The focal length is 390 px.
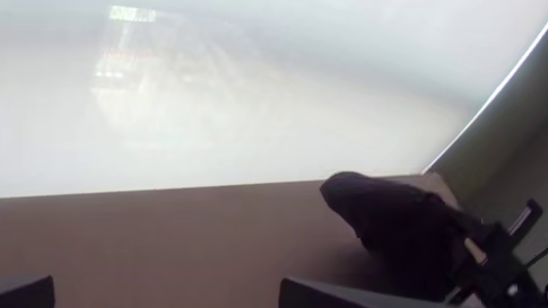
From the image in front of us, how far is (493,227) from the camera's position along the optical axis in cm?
35.3

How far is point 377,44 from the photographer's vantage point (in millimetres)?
659

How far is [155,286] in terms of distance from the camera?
1.211ft

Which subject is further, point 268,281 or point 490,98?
point 490,98

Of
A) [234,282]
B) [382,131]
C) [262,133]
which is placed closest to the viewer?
[234,282]

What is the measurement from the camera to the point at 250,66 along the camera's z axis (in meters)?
0.569

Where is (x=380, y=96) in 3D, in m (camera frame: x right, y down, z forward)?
(0.225, -0.119, 0.788)

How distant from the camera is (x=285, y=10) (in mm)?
513

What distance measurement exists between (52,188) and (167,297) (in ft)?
1.133

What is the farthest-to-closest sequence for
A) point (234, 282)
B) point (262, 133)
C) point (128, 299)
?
point (262, 133) → point (234, 282) → point (128, 299)

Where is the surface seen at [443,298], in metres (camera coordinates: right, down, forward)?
(0.196, 0.148, 0.382)

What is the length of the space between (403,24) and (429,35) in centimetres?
9.7

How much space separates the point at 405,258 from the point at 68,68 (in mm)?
464

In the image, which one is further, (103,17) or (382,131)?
(382,131)

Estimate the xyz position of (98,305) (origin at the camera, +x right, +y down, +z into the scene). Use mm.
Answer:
(-161, 145, 322)

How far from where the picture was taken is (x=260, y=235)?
49.1 centimetres

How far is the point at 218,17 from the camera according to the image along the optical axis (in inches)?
18.66

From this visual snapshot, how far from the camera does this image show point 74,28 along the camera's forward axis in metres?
0.387

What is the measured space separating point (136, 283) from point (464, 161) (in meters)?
1.364

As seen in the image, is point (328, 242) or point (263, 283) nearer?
point (263, 283)

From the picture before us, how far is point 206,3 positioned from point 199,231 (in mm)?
277

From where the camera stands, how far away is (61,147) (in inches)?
20.37
